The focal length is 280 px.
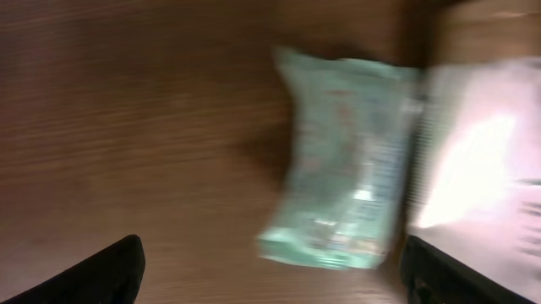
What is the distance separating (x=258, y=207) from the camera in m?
0.182

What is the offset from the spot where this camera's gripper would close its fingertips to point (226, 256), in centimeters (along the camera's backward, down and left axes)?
(-9.3, 3.7, 2.9)

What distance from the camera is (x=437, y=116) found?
0.447 feet

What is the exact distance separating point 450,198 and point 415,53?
0.289ft

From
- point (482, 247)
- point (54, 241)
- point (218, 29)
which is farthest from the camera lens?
point (54, 241)

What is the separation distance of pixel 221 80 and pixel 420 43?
12.5cm

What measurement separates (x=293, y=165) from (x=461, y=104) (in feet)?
0.312

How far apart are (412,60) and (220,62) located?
0.119 m

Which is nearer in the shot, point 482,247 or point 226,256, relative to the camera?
point 482,247

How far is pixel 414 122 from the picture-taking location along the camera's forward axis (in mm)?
151

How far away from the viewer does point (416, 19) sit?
164 mm

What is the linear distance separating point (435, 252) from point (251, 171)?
11.9 centimetres

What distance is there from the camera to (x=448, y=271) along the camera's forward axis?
7.1cm

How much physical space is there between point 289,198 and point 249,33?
108 millimetres

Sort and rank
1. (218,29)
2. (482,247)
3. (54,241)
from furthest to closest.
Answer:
(54,241) > (218,29) > (482,247)

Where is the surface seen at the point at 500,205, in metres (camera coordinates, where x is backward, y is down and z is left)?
(-0.137, 0.027, -0.117)

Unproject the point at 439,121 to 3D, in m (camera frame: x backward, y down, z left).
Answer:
(-0.135, -0.015, -0.085)

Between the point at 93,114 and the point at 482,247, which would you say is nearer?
the point at 482,247

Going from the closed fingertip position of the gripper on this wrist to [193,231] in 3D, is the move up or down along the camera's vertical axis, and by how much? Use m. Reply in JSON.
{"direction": "down", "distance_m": 0.020}

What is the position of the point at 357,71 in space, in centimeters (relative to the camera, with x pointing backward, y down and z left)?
(-15.9, -4.6, -5.2)

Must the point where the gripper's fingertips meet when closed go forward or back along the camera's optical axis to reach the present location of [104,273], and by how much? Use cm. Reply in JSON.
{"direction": "back", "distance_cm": 2.0}

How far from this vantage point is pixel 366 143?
0.154 m

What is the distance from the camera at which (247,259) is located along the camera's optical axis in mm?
187

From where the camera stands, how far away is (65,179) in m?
0.190

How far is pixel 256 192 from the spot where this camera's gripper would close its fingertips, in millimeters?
87

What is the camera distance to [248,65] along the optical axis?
174 mm

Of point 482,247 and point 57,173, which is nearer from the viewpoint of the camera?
point 482,247
